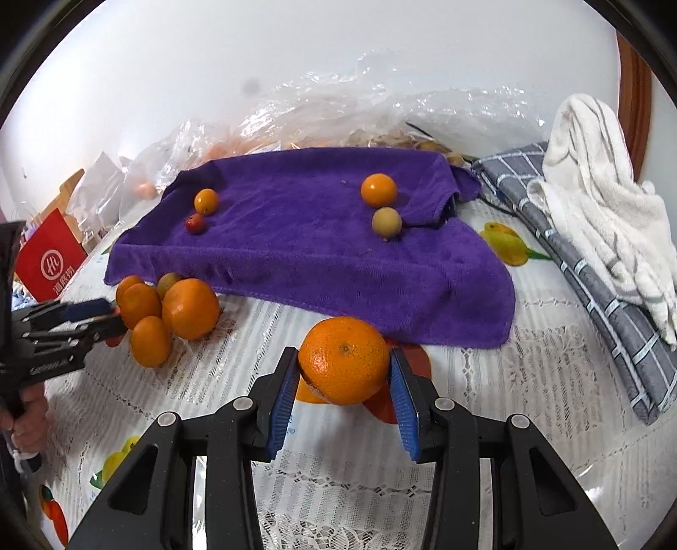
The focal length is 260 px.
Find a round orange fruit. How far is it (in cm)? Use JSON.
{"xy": [344, 361], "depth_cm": 9.9}
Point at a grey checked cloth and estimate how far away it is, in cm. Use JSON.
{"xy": [518, 163], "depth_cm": 22.6}
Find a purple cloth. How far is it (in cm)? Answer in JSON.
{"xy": [290, 235], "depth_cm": 22.1}
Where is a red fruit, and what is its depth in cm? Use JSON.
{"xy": [196, 224], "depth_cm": 23.9}
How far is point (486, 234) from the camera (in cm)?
20.8
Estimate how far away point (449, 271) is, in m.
0.130
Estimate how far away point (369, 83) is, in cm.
26.9
